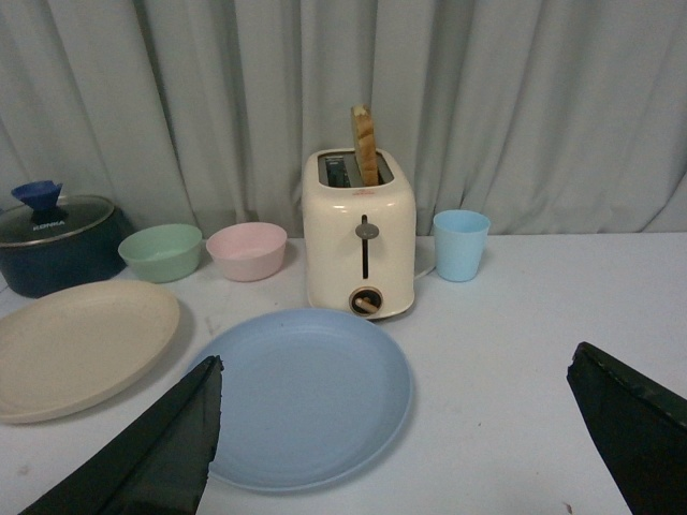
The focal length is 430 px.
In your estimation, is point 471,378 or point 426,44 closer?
point 471,378

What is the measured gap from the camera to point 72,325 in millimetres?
525

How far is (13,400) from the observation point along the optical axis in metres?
0.418

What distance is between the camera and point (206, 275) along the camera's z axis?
0.630 meters

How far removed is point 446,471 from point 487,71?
0.479 m

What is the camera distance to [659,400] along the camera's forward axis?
0.076 metres

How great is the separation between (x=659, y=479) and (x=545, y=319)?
1.622 ft

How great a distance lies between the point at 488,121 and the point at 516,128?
46mm

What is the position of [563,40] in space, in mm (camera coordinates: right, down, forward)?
(282, -287, 546)

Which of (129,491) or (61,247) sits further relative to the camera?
(61,247)

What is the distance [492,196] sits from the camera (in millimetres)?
670

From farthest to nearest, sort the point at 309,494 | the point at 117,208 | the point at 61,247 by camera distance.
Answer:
the point at 117,208 → the point at 61,247 → the point at 309,494

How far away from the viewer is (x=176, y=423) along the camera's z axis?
77 millimetres

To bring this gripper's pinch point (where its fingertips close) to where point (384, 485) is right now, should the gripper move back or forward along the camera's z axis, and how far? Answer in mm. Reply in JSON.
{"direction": "forward", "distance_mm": 245}

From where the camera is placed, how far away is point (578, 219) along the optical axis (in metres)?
0.696

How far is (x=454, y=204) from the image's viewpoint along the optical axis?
67.2 cm

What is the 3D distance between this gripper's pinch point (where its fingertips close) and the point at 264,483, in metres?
0.294

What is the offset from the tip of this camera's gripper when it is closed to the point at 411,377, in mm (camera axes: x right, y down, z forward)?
(57, 88, 313)

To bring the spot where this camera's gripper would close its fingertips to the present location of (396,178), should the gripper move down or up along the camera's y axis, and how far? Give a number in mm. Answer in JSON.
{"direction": "up", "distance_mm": 122}

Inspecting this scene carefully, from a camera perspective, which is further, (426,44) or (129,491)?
(426,44)

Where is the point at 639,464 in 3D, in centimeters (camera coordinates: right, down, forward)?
(5.5, 3.8, 7.9)

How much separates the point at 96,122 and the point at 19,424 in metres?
0.401

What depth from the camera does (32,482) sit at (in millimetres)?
355

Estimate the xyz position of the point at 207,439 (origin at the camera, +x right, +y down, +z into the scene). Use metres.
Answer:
(-0.029, 0.037, 0.090)

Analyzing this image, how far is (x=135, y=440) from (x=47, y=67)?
2.208ft

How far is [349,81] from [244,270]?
298 mm

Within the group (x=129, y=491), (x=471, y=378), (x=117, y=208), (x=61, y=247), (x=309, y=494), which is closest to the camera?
(x=129, y=491)
